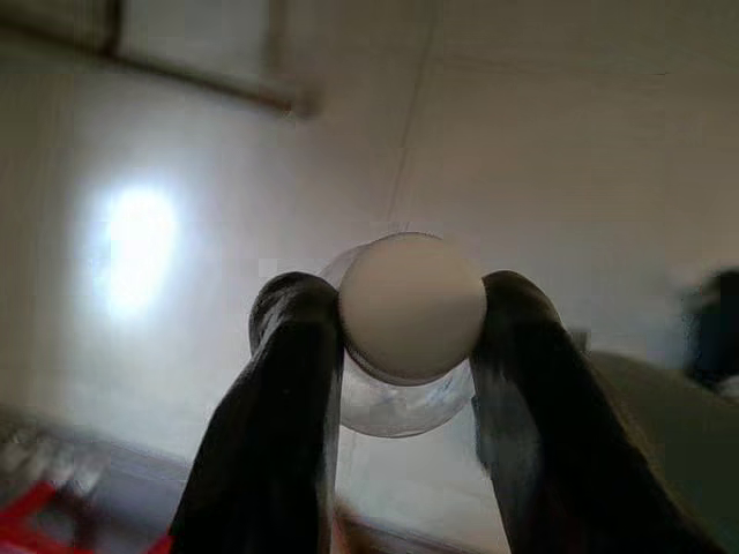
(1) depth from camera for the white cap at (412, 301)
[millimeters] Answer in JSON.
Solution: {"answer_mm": 82}
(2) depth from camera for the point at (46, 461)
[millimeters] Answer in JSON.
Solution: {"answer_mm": 843}
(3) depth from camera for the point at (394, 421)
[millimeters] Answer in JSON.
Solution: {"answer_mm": 111}
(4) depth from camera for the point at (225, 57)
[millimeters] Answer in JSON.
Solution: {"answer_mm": 753}
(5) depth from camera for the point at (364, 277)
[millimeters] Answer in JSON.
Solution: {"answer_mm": 86}
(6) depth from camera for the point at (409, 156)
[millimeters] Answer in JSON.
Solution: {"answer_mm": 662}
